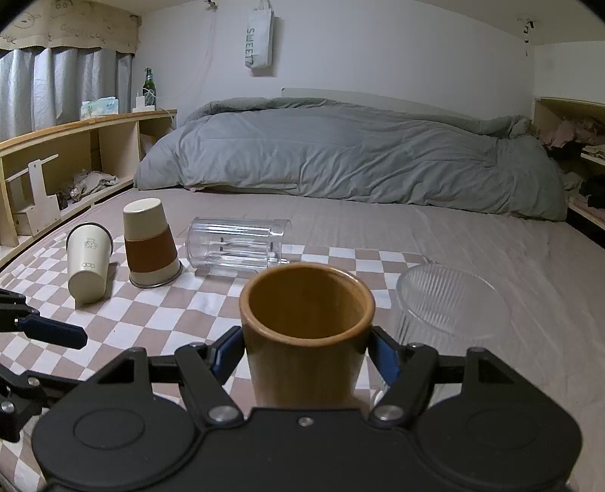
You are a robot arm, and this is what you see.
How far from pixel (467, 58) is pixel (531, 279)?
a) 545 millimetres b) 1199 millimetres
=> b
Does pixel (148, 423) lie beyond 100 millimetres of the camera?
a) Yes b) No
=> b
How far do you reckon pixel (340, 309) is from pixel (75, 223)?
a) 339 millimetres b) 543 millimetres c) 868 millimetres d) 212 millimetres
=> c
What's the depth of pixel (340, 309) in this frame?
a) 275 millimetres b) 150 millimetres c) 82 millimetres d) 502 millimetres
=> b
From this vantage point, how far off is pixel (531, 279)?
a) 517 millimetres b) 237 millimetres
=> a
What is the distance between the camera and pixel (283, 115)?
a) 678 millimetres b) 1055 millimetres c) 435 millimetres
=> b
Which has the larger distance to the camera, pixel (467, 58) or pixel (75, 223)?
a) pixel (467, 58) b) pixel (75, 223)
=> a
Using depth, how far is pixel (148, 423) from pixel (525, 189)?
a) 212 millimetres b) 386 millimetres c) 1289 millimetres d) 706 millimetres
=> c
